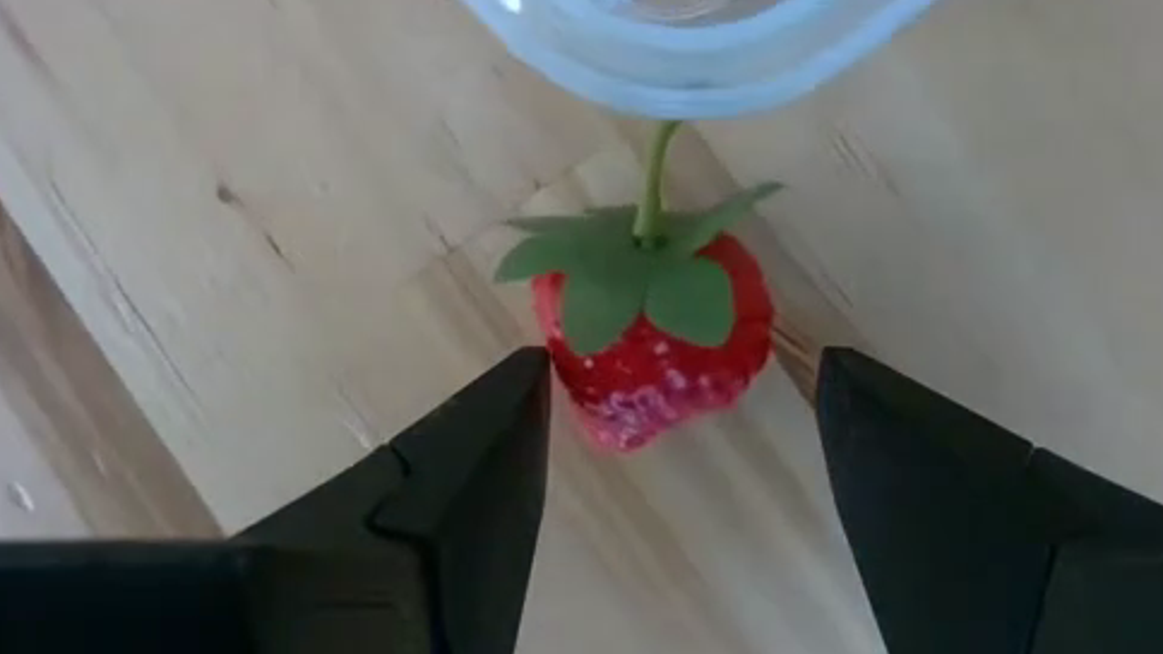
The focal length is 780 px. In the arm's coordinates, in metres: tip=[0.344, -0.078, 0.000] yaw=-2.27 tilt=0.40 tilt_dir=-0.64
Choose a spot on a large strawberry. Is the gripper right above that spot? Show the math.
Large strawberry: pixel (652, 294)
Where the gripper would land: (700, 388)
Gap right in the picture ≈ -0.007 m
Gap up in the picture ≈ 0.014 m
Picture right, in the arm's axes = (cos(yaw), sin(yaw)) = (cos(-2.27), sin(-2.27)) = (-0.644, -0.765)
Picture up, in the arm's axes = (-sin(yaw), cos(yaw)) = (0.765, -0.644)
Move = gap right * picture right + gap up * picture up = -0.007 * (-0.644, -0.765) + 0.014 * (0.765, -0.644) = (0.015, -0.004) m
Target = tip + move = (0.344, -0.078) + (0.015, -0.004) = (0.359, -0.082) m
Distance to move = sqrt(0.015^2 + (-0.004)^2) = 0.016 m
Lined up (within 0.02 m)? 0.016 < 0.02, so yes
